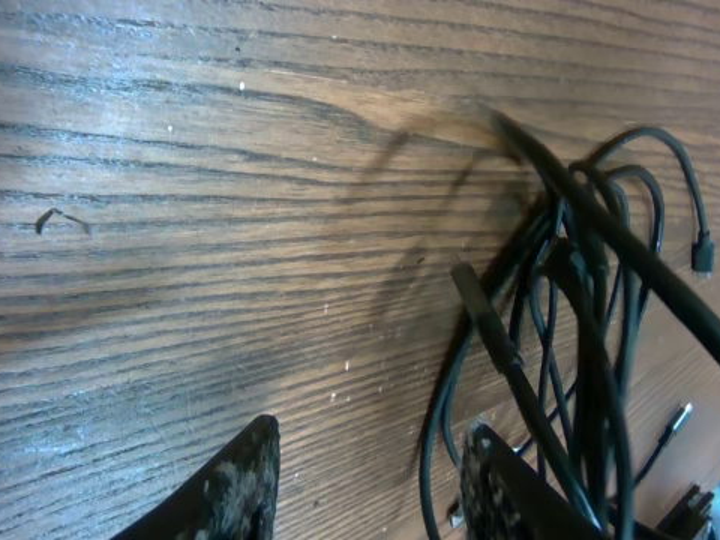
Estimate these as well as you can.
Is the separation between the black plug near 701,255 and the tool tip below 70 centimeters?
Yes

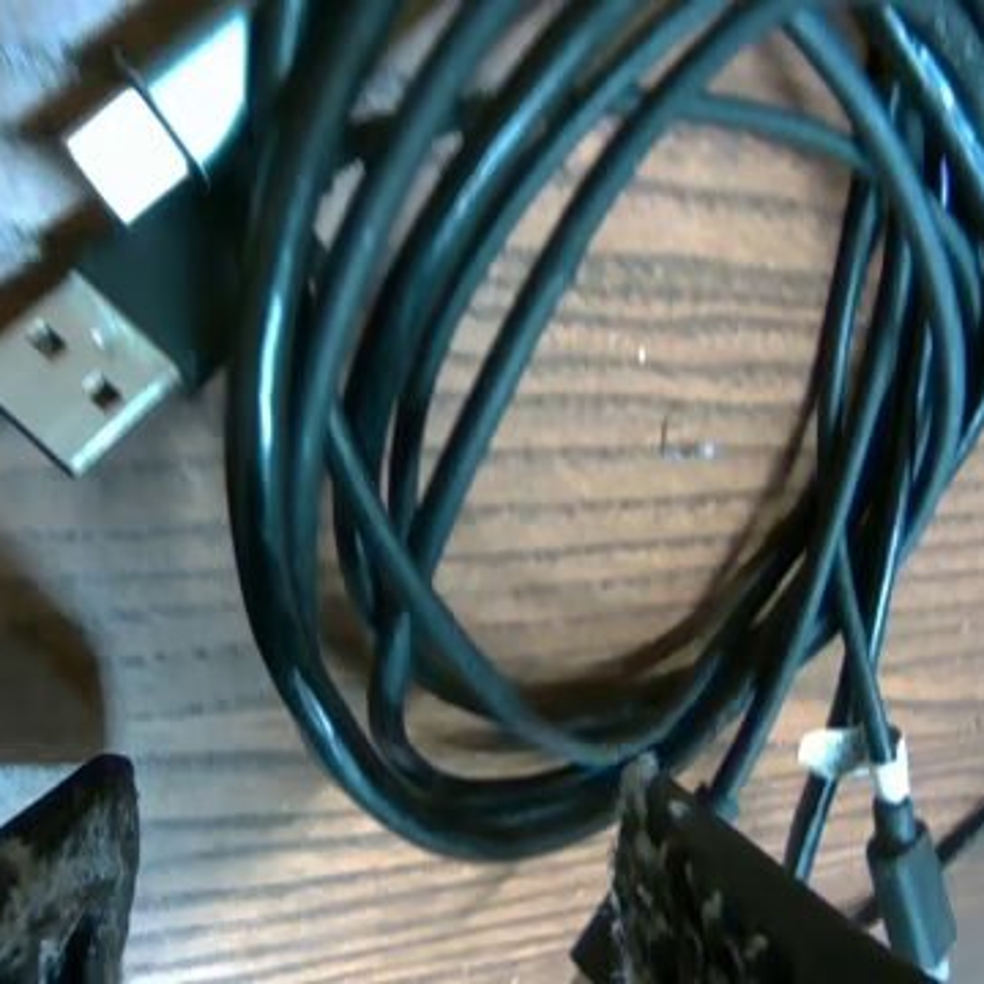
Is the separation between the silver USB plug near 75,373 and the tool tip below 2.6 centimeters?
No

